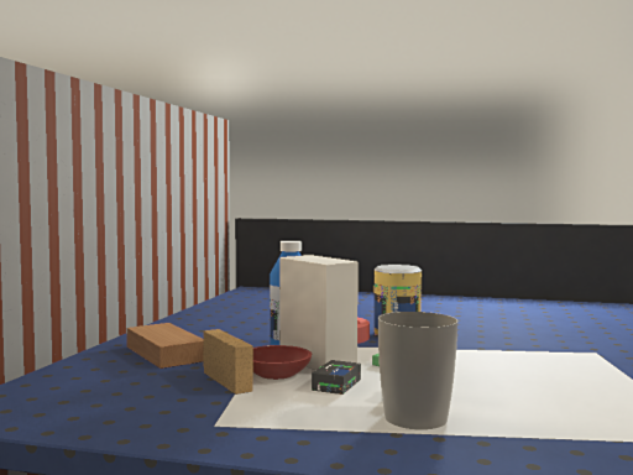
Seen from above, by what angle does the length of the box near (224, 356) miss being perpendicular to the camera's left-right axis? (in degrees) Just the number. 31
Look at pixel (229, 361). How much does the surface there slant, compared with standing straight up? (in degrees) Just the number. 0
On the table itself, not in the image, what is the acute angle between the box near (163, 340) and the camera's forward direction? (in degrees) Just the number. 34
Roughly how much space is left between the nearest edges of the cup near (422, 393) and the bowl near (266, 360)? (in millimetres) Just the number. 135
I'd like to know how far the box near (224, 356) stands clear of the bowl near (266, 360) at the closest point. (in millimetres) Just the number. 12
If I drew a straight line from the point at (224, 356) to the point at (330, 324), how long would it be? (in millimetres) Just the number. 142
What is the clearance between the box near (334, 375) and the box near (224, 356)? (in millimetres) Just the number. 68
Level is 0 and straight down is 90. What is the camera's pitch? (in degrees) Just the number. 4
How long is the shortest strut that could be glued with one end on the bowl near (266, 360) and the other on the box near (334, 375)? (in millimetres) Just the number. 23
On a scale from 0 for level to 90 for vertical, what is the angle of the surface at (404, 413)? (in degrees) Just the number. 82
